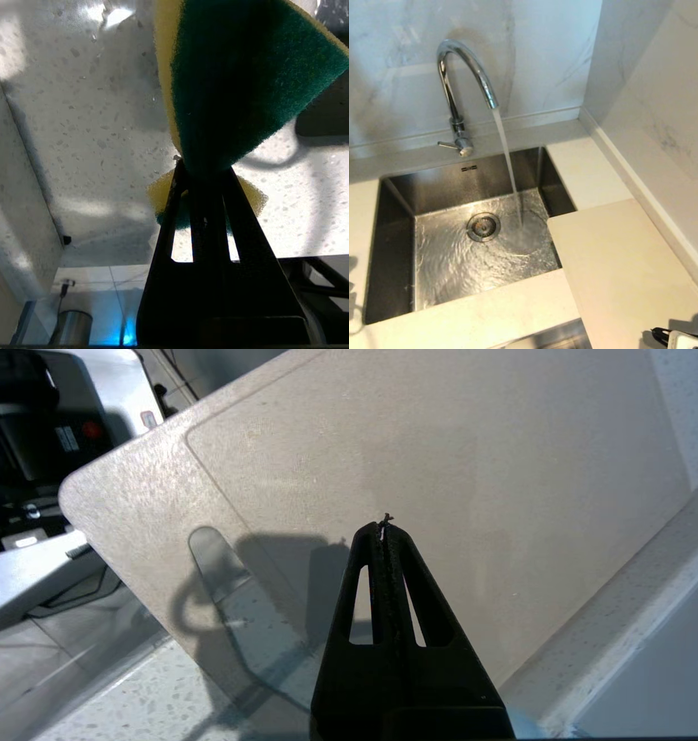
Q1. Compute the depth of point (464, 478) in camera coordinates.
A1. 21.4cm

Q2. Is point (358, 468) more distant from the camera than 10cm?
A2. yes

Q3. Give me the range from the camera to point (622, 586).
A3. 26.6cm

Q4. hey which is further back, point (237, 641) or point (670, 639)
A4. point (670, 639)

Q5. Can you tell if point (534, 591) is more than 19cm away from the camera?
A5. yes

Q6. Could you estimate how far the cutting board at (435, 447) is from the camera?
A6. 20.4cm

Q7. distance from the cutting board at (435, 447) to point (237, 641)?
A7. 15.2cm

